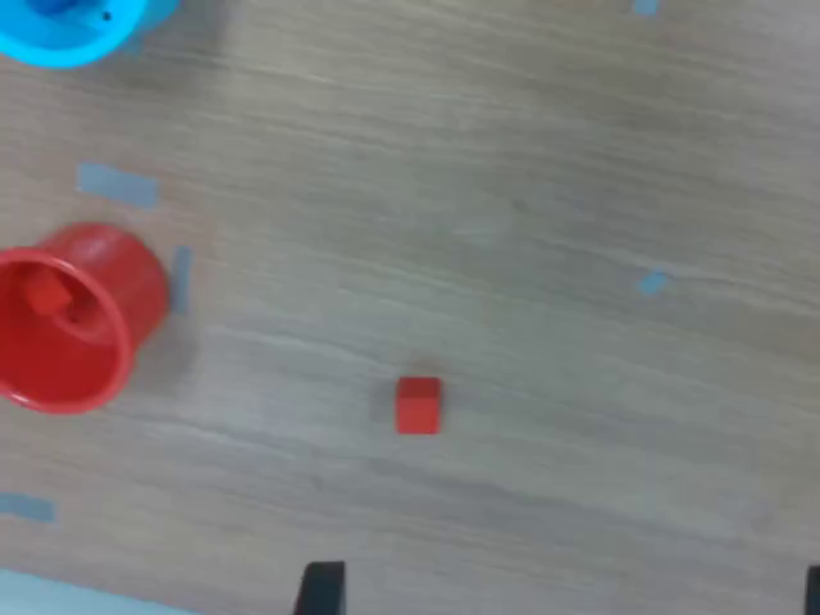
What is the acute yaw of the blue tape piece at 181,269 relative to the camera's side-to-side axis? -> 83 degrees.
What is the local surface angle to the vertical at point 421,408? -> 85 degrees.
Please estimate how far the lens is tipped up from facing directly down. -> 26 degrees.
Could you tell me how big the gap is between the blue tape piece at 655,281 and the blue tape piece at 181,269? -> 10 inches.
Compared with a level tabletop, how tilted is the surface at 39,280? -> 6 degrees.
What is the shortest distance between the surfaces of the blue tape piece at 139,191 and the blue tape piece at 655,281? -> 11 inches.
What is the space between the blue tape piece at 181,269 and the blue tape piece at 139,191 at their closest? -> 1 inch.
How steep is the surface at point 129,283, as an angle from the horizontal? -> 82 degrees.
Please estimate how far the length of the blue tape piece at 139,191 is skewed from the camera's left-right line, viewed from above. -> 15 degrees.
